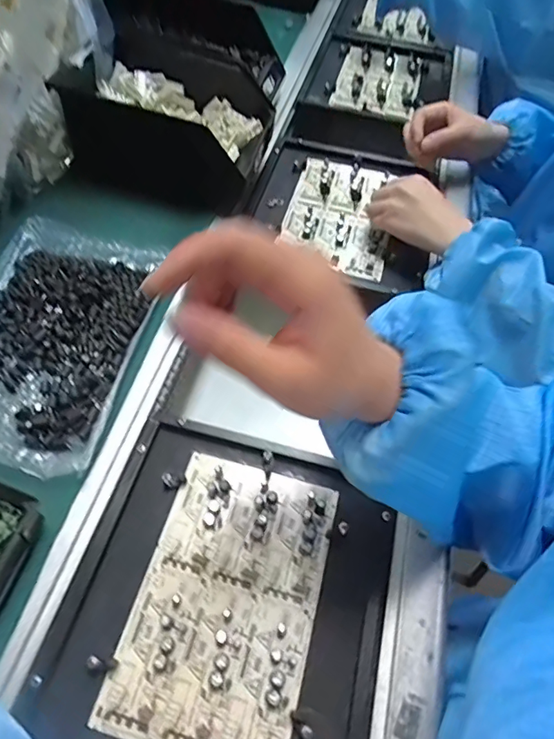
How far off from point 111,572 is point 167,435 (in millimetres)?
121

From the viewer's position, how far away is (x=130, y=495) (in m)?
0.419

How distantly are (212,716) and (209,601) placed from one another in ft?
0.241

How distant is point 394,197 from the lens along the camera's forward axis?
0.537 metres

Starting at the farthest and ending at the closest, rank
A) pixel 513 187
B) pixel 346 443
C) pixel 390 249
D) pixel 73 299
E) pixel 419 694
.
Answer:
1. pixel 513 187
2. pixel 390 249
3. pixel 73 299
4. pixel 419 694
5. pixel 346 443

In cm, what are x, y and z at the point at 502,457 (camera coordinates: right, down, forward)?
(14.2, 5.5, 30.6)

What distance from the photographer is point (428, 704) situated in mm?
341

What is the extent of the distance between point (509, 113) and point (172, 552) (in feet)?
2.214

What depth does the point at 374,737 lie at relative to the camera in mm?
336

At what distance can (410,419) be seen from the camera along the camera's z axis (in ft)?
0.806

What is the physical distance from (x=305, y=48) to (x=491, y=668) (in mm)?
920

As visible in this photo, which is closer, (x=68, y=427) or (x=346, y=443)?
(x=346, y=443)

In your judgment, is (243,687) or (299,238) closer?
(243,687)

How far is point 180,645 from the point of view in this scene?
35.8 centimetres

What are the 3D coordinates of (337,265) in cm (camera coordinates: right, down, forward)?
(7.2, -12.4, 57.8)

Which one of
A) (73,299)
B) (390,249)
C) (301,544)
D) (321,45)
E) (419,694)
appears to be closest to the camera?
(419,694)

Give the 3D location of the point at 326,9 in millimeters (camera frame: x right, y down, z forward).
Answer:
(93, -667, 901)

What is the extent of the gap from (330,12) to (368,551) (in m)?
0.958

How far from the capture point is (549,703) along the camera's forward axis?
0.214 metres

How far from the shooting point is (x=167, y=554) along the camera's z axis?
1.293 feet

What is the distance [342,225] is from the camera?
60.8 centimetres

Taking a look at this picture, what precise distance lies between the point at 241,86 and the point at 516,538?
0.578 meters

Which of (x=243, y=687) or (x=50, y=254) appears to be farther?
(x=50, y=254)
